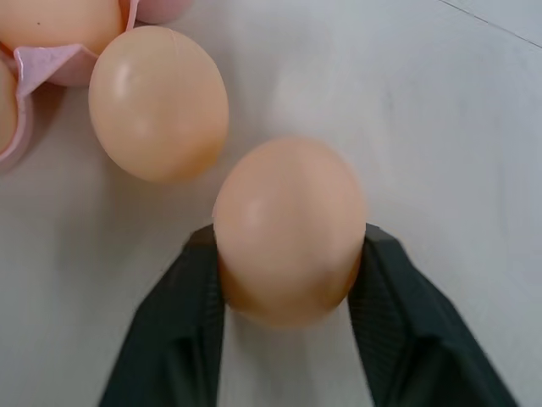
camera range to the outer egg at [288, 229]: 6.9 cm
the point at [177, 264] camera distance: 6.8 cm
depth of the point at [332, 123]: 13.1 cm
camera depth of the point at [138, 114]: 8.7 cm
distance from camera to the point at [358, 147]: 12.8 cm
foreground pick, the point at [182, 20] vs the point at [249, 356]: The point at [249, 356]
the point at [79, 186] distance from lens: 11.0 cm
